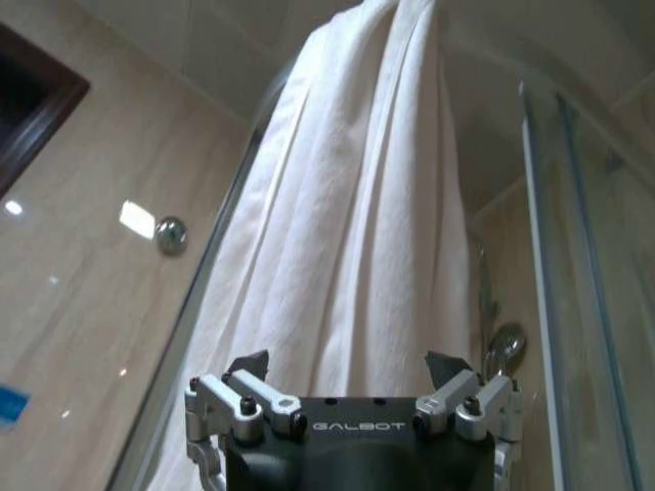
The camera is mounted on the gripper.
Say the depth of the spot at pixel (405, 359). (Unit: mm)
The camera is separated from the spot at pixel (405, 359) by 264mm.
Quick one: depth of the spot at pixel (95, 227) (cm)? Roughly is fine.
The camera is separated from the spot at pixel (95, 227) by 97cm.
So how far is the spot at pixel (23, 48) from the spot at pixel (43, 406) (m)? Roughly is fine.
The actual distance between the spot at pixel (23, 48) and the spot at pixel (43, 406) is close to 0.84m.
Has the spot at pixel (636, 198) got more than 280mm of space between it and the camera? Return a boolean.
True
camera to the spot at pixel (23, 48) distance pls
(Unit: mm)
The depth of the spot at pixel (23, 48) is 1040mm.
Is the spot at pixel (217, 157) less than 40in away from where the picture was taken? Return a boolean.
False
